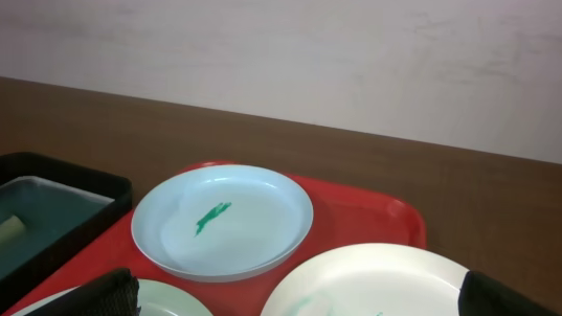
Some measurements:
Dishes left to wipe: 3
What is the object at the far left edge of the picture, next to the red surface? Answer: It is a black container that looks like an open tray or bin.
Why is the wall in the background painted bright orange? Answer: The wall isn't orange; it is a pale, whitish colour.
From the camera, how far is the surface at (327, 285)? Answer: 29.5 cm.
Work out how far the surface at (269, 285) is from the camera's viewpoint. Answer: 30.5 cm.
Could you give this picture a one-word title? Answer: Plates
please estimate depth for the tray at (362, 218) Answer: 39.3 cm.
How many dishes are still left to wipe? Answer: There are 3 dishes left to wipe.
